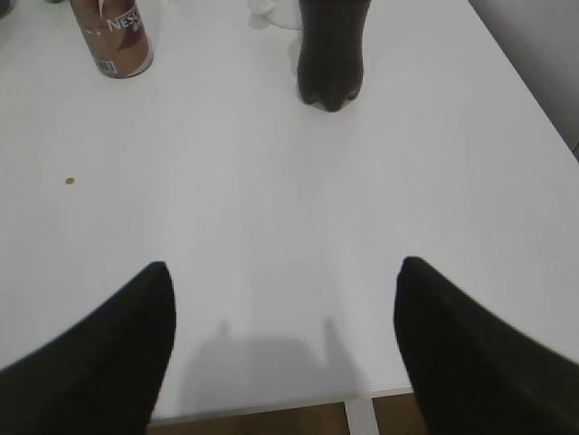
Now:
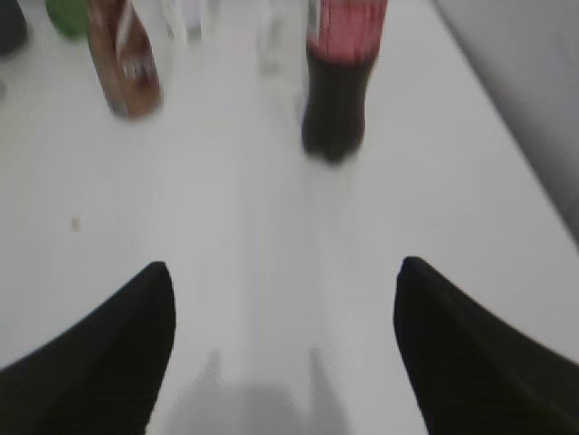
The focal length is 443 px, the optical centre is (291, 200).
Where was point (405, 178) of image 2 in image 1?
[407, 122]
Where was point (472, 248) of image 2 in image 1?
[478, 190]
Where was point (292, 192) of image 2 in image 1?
[292, 144]
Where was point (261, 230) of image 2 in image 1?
[262, 184]
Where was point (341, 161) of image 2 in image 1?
[341, 108]
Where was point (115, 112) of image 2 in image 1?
[103, 72]
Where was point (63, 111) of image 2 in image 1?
[51, 74]
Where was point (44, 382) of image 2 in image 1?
on the gripper
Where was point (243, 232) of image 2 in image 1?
[245, 187]
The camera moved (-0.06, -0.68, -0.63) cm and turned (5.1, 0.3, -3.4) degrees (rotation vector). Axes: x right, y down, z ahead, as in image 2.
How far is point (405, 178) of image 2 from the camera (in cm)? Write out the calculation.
In image 1: (407, 122)
Lens distortion: small
Corrected for the turn = (407, 122) rotated by (-5.1, -0.3, 3.4) degrees = (406, 169)
Disparity in y = 169 - 178 = -9 px, too small to triangulate
Estimated depth ≈ 42.0 cm
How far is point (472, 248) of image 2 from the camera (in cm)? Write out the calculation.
In image 1: (478, 190)
Lens distortion: small
Corrected for the turn = (478, 190) rotated by (-5.1, -0.3, 3.4) degrees = (475, 240)
Disparity in y = 240 - 248 = -8 px, too small to triangulate
Estimated depth ≈ 37.1 cm
